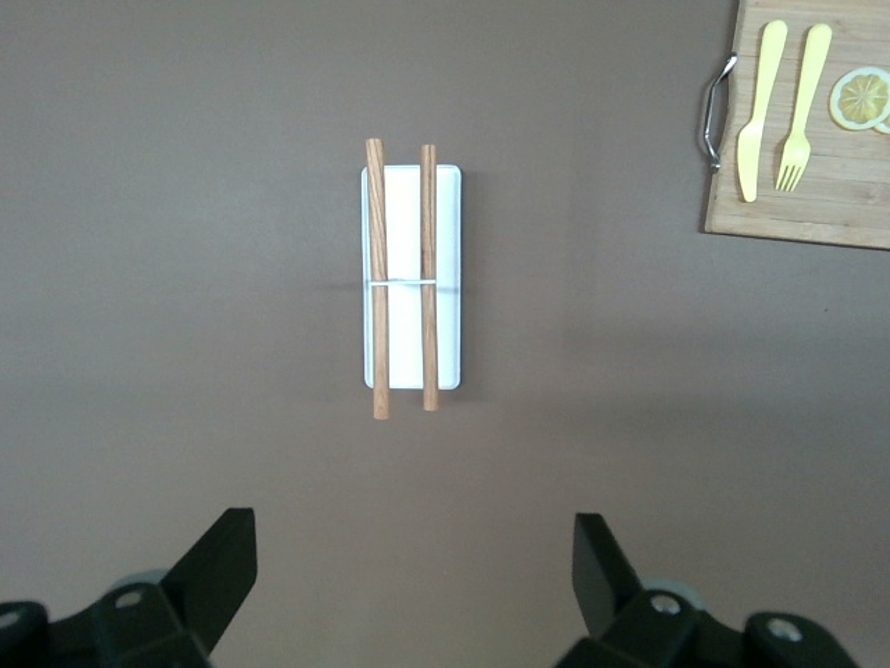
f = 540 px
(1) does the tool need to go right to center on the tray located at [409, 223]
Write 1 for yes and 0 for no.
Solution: 0
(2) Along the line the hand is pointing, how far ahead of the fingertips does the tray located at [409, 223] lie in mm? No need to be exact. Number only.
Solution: 395
